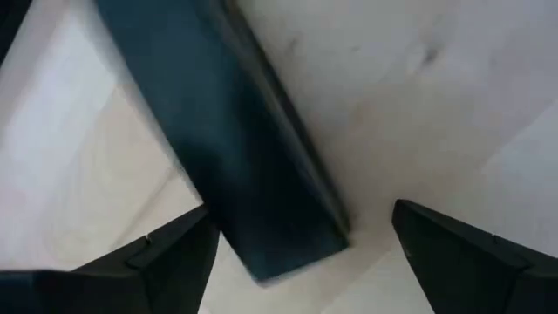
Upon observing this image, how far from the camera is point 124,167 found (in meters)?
0.138

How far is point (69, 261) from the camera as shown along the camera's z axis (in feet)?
0.508

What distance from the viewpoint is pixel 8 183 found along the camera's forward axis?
6.31 inches

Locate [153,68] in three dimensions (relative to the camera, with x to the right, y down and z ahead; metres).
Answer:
(-0.037, -0.026, 0.081)

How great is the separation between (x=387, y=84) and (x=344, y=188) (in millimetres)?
42

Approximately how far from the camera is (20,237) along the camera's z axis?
0.534 feet

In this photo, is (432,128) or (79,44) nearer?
(432,128)

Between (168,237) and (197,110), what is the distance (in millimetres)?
37

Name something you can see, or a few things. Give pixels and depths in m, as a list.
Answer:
- black stapler (253, 174): 0.088 m

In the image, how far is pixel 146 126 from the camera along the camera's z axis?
0.132 meters

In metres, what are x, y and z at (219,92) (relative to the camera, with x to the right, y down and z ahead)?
(-0.018, -0.020, 0.082)

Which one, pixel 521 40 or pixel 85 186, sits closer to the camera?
pixel 521 40

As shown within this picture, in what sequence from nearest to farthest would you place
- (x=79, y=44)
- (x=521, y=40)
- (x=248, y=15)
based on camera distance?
1. (x=521, y=40)
2. (x=248, y=15)
3. (x=79, y=44)

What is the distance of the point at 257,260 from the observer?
97mm

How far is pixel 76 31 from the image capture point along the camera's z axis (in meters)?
0.136

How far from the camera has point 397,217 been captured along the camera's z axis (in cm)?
10.6

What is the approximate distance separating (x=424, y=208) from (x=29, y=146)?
19.7cm

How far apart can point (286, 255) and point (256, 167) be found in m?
0.033
